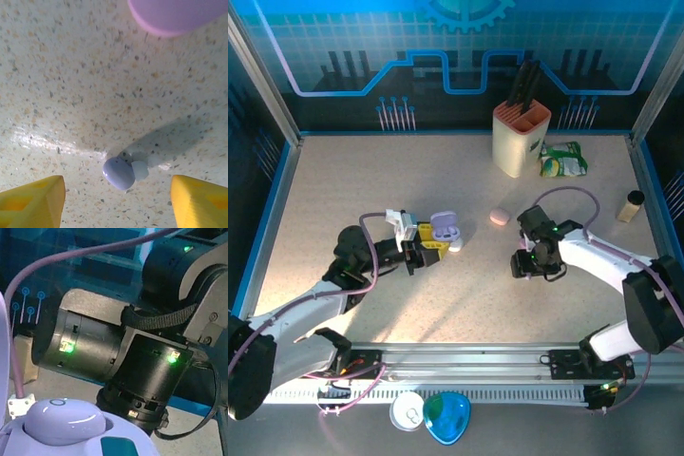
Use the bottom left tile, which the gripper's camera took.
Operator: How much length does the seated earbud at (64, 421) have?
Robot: 2.0 cm end to end.
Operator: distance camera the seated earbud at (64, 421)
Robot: Approximately 8.1 cm.
